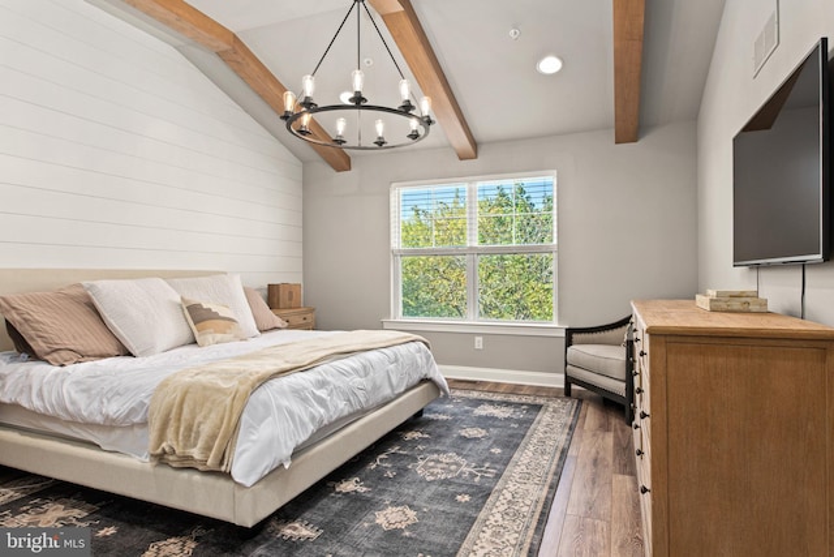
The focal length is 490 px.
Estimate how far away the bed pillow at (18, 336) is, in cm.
277.3
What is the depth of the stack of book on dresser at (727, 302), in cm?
195.3
